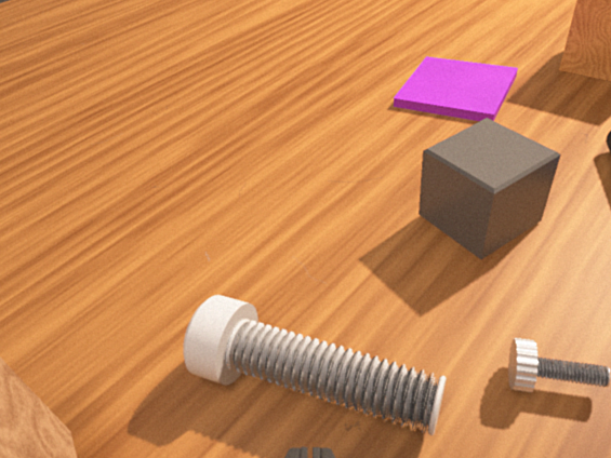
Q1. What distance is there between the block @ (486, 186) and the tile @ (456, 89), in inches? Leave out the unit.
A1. 4.7

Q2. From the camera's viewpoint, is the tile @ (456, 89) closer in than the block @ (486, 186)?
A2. No.

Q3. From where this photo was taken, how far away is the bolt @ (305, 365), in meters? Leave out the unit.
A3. 0.135

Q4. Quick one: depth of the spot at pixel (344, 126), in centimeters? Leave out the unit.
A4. 25.6

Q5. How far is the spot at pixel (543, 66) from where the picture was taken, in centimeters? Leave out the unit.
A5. 28.0

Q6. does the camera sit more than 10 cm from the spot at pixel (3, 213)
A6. Yes.

